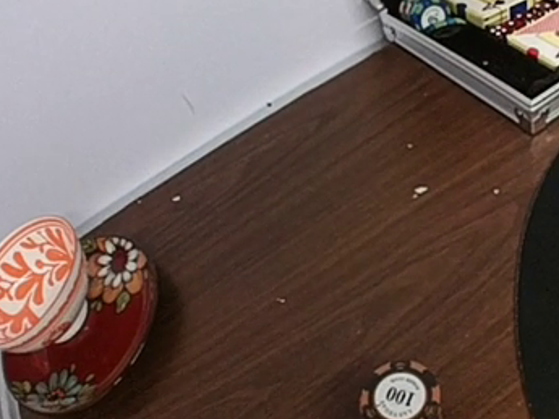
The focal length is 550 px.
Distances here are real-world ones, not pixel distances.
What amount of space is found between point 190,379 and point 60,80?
10.60 inches

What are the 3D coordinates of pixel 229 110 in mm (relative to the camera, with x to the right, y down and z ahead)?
(-50, -95, 525)

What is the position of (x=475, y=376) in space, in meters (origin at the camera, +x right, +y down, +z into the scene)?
(0.109, 0.096, 0.286)

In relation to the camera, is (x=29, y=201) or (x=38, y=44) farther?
(x=29, y=201)

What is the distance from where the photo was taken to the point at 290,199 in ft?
1.402

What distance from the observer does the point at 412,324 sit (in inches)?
12.73

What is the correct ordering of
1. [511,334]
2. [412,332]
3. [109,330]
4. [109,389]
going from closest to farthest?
[511,334], [412,332], [109,389], [109,330]

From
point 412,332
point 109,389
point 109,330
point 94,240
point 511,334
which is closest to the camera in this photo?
point 511,334

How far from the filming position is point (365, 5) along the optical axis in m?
0.512

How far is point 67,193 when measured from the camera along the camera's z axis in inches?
19.74

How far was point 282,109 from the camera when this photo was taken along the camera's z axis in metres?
0.508

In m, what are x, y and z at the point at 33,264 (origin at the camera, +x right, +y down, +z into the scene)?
(-0.210, 0.047, 0.434)

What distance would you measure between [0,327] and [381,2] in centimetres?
44.3

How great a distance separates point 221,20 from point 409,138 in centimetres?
19.8

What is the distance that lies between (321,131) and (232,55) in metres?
0.113

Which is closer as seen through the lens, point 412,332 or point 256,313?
point 412,332

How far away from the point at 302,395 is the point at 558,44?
341mm

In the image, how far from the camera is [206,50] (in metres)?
0.479

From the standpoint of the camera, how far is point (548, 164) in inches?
14.07

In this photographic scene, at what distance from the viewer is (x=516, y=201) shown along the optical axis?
13.77 inches

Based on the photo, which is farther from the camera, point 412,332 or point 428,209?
point 428,209

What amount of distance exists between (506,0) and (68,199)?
0.457 metres

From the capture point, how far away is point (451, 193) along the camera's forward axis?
1.228ft
